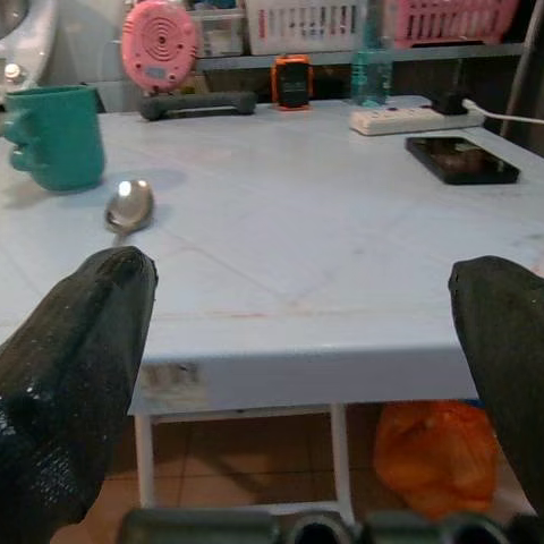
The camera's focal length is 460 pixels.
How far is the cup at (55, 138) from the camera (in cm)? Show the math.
Physical size ≈ 7.7 cm
Edges: (16, 144), (100, 133)
Size in the image = sqrt((100 - 16)^2 + (144 - 133)^2) = 85 px
Depth = focal length * physical size / size in the image = 460 * 7.7 / 85 = 41.7 cm
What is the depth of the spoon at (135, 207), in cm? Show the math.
Physical size ≈ 4.0 cm
Edges: (105, 218), (153, 202)
Size in the image = sqrt((153 - 105)^2 + (218 - 202)^2) = 51 px
Depth = focal length * physical size / size in the image = 460 * 4.0 / 51 = 36.1 cm
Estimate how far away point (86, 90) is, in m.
0.434
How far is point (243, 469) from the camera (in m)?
0.971
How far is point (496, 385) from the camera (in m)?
0.083
